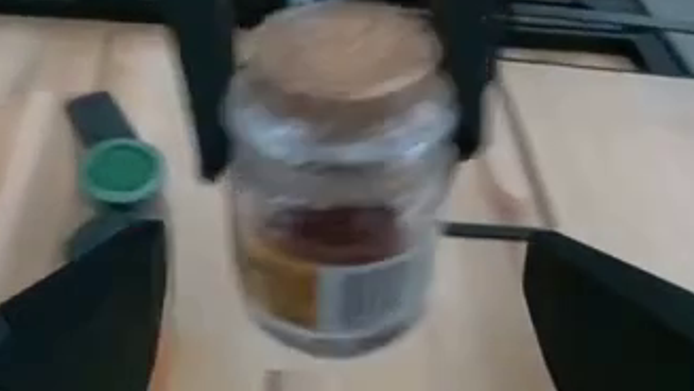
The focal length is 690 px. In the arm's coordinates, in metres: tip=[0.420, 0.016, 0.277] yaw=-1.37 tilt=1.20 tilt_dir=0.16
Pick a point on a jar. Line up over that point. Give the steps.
Jar: at (332, 185)
Spot straight below the gripper: (342, 293)
Gap right in the picture ≈ -0.004 m
Gap up in the picture ≈ 0.007 m
Picture right, in the arm's axes = (cos(yaw), sin(yaw)) = (cos(-1.37), sin(-1.37)) = (0.199, -0.980)
Picture up, in the arm's axes = (-sin(yaw), cos(yaw)) = (0.980, 0.199)
Move = gap right × picture right + gap up × picture up = -0.004 × (0.199, -0.980) + 0.007 × (0.980, 0.199) = (0.006, 0.005) m
Target = tip + move = (0.420, 0.016) + (0.006, 0.005) = (0.426, 0.021) m
Length of the move = √(0.006² + 0.005²) = 0.008 m
Already lined up (within 0.02 m)? 0.008 < 0.02, so yes
